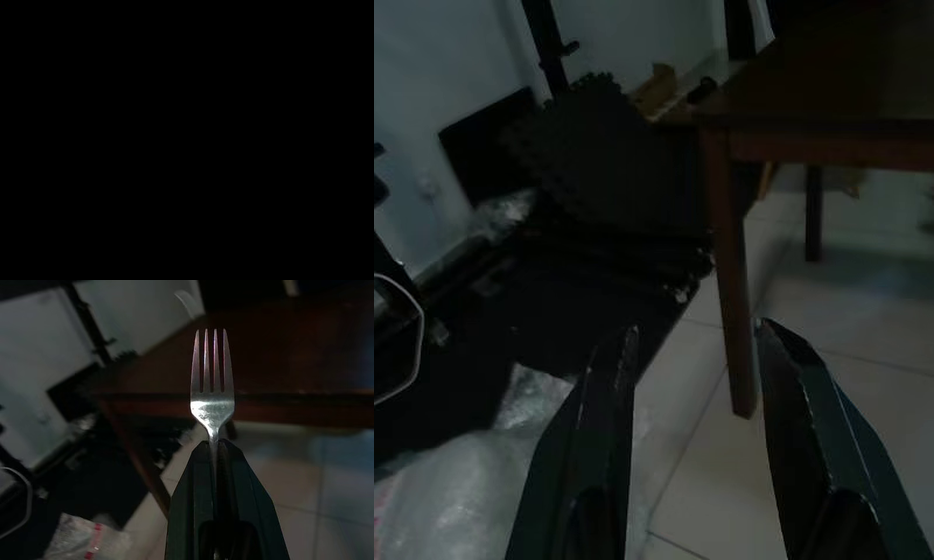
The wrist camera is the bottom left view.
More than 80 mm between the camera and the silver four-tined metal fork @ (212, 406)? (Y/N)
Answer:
Y
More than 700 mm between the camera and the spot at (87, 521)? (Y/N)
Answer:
Y
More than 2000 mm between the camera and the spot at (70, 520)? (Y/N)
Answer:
N
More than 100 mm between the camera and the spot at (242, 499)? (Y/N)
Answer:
N
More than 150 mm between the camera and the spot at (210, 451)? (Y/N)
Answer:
N
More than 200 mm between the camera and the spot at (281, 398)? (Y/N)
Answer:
Y
